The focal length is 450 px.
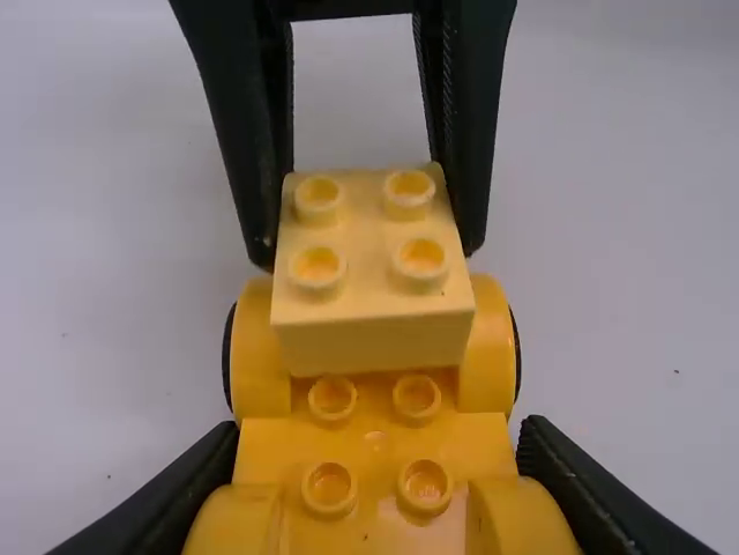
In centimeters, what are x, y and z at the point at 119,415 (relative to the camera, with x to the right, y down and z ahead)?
(-6.3, 3.2, 10.8)

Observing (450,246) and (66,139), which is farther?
(66,139)

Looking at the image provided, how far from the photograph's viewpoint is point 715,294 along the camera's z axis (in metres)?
0.139

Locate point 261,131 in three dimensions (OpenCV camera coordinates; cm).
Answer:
(-2.0, -2.5, 7.6)

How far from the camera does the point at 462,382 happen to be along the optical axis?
0.283ft

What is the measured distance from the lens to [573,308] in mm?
133

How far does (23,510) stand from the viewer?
0.094 meters

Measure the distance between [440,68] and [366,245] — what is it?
5.4cm

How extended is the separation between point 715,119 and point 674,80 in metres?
0.039

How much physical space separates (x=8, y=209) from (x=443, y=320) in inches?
6.40

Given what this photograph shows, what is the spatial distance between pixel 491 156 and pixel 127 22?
10.87 inches

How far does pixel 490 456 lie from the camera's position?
0.077 metres

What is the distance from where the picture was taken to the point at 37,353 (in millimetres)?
118

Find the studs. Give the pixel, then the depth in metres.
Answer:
(334, 397), 0.087 metres

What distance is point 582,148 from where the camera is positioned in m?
0.189

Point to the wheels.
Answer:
(517, 353)

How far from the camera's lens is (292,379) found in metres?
0.089

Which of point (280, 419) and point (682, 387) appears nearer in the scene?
point (280, 419)

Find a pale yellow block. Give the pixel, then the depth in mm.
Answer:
[372,237], 80 mm

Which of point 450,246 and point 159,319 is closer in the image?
point 450,246
